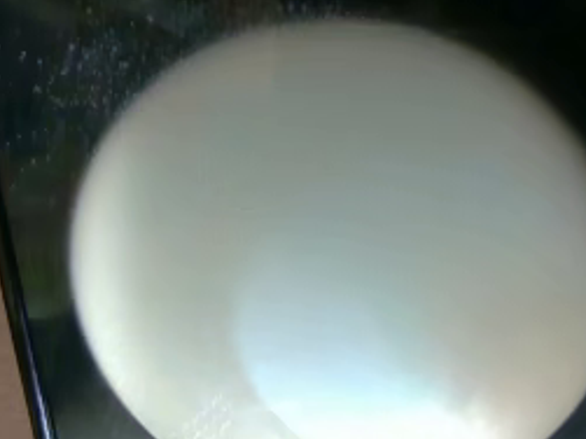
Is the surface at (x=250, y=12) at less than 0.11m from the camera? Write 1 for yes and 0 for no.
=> 1
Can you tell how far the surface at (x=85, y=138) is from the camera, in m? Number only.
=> 0.074
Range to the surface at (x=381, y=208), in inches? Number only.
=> 2.9
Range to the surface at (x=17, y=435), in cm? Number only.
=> 26.1
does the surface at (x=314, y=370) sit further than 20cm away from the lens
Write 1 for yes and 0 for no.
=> 0
